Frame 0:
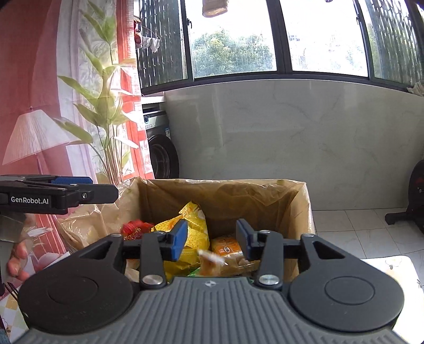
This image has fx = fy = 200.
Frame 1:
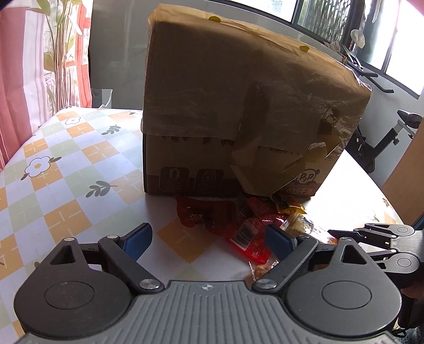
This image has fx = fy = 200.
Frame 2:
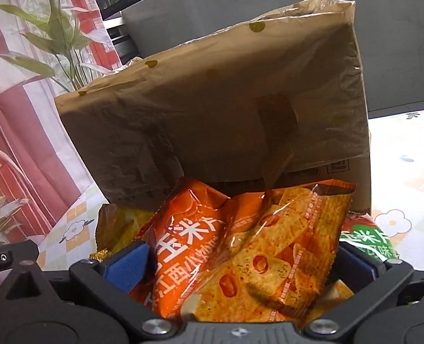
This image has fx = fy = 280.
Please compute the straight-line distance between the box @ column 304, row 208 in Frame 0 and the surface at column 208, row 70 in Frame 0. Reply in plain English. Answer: The surface at column 208, row 70 in Frame 0 lies at a distance from the box @ column 304, row 208 in Frame 0 of about 1476 millimeters.
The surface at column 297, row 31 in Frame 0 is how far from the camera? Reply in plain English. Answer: The surface at column 297, row 31 in Frame 0 lies at roughly 1085 millimeters from the camera.
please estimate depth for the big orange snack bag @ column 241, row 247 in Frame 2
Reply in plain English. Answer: The camera sees the big orange snack bag @ column 241, row 247 in Frame 2 at a depth of 111 millimeters.
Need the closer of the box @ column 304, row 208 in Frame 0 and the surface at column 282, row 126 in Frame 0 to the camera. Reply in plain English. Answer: Checking the box @ column 304, row 208 in Frame 0 against the surface at column 282, row 126 in Frame 0, the one with less depth is the box @ column 304, row 208 in Frame 0.
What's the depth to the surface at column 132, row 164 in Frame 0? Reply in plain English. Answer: The camera sees the surface at column 132, row 164 in Frame 0 at a depth of 766 millimeters.
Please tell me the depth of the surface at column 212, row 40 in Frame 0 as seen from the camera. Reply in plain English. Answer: Seen from the camera, the surface at column 212, row 40 in Frame 0 lies at a depth of 1294 millimeters.
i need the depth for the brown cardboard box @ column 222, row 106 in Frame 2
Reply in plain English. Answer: The brown cardboard box @ column 222, row 106 in Frame 2 appears at a camera distance of 220 millimeters.
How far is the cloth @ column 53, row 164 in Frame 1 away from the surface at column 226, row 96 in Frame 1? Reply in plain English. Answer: The distance of the cloth @ column 53, row 164 in Frame 1 from the surface at column 226, row 96 in Frame 1 is about 298 millimeters.
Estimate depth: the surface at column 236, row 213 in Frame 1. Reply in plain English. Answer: The distance between the lens and the surface at column 236, row 213 in Frame 1 is 259 millimeters.
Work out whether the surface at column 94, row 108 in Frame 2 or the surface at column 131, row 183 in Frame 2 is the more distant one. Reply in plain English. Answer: Measured from the camera, the farther of the surface at column 94, row 108 in Frame 2 and the surface at column 131, row 183 in Frame 2 is the surface at column 131, row 183 in Frame 2.
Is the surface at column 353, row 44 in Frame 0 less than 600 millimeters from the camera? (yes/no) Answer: No
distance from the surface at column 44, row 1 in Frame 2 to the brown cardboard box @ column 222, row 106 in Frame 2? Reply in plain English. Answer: The real-world distance between the surface at column 44, row 1 in Frame 2 and the brown cardboard box @ column 222, row 106 in Frame 2 is approximately 717 millimeters.
